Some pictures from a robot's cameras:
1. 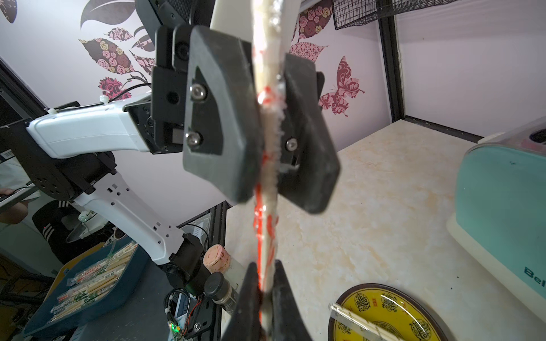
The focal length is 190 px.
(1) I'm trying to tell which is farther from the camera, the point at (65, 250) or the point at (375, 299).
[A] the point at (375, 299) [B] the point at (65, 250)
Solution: [B] the point at (65, 250)
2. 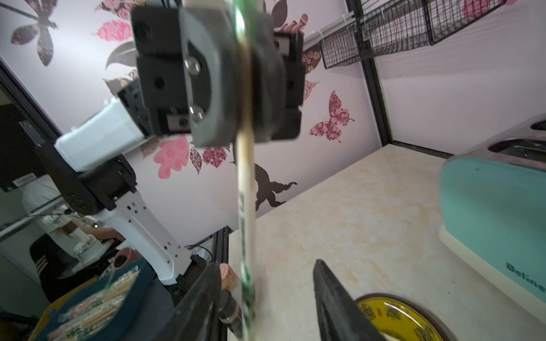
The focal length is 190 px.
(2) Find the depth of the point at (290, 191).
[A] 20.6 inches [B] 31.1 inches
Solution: [B] 31.1 inches
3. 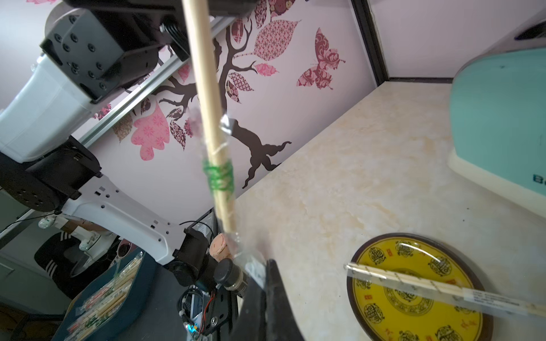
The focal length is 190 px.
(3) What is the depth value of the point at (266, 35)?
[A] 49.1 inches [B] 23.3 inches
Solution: [B] 23.3 inches
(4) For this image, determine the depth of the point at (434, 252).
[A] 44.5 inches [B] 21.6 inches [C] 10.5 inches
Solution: [C] 10.5 inches
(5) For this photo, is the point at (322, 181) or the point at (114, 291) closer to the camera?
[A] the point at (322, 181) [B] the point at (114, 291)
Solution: [A] the point at (322, 181)
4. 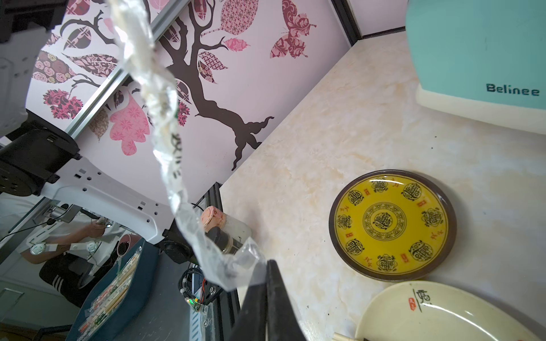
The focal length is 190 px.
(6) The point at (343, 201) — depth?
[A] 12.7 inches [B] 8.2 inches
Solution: [A] 12.7 inches
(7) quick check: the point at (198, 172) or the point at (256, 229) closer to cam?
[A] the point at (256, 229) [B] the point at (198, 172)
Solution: [A] the point at (256, 229)
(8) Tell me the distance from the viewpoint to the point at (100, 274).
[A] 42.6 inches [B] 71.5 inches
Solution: [A] 42.6 inches
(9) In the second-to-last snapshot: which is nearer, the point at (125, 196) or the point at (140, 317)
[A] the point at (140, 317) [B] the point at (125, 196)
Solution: [B] the point at (125, 196)
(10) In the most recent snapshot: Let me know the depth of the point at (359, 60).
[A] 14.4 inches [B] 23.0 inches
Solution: [B] 23.0 inches
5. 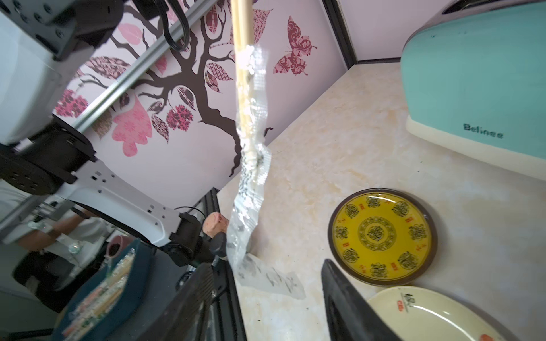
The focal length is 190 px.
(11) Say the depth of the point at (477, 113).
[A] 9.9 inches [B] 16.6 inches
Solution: [A] 9.9 inches
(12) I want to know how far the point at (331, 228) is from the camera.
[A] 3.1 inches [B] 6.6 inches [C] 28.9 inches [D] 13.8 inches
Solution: [D] 13.8 inches
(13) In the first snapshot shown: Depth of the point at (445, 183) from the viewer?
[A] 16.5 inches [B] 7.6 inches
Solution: [A] 16.5 inches
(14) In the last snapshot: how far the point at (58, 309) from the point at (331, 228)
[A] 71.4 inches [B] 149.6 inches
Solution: [A] 71.4 inches
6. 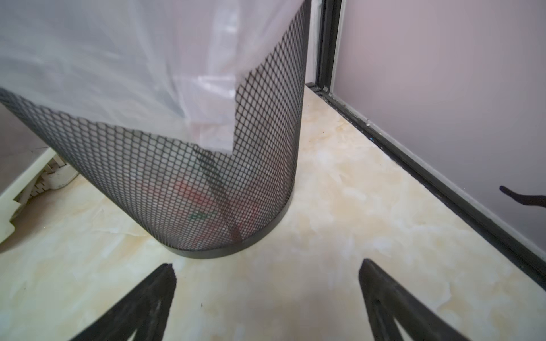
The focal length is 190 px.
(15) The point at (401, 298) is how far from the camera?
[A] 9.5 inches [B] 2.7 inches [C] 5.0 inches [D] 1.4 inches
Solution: [B] 2.7 inches
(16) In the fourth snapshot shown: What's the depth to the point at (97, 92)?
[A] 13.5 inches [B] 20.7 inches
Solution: [B] 20.7 inches
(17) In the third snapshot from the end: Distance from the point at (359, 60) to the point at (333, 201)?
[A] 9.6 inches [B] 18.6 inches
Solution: [B] 18.6 inches
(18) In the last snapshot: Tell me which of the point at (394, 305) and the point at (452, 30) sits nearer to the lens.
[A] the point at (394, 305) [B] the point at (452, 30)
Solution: [A] the point at (394, 305)
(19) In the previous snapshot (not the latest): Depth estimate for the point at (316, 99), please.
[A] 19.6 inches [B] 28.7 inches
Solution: [B] 28.7 inches
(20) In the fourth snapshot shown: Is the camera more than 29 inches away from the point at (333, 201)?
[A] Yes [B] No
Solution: [B] No
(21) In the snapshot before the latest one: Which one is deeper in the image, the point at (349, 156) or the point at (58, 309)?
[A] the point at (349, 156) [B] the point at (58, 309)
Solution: [B] the point at (58, 309)
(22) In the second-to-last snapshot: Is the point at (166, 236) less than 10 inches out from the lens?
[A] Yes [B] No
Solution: [B] No
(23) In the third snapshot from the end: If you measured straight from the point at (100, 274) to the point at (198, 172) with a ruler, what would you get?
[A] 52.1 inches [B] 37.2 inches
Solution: [B] 37.2 inches
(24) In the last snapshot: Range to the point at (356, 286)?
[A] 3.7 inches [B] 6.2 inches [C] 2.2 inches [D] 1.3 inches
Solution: [B] 6.2 inches
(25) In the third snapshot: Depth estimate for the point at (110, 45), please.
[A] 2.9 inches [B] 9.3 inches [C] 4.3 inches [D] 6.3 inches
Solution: [D] 6.3 inches
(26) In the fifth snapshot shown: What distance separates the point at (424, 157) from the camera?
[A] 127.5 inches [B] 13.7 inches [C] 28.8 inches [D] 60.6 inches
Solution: [B] 13.7 inches
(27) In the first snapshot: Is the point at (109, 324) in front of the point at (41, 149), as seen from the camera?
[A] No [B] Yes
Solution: [A] No
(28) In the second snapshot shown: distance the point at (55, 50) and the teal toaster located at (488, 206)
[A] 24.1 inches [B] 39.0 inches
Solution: [B] 39.0 inches
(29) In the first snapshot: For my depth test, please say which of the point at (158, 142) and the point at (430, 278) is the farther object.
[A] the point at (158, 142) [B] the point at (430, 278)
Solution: [B] the point at (430, 278)
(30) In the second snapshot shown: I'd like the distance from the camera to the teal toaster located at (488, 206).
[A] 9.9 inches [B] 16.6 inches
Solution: [A] 9.9 inches
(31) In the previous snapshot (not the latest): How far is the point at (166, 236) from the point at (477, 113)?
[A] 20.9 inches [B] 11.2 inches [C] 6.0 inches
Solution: [A] 20.9 inches
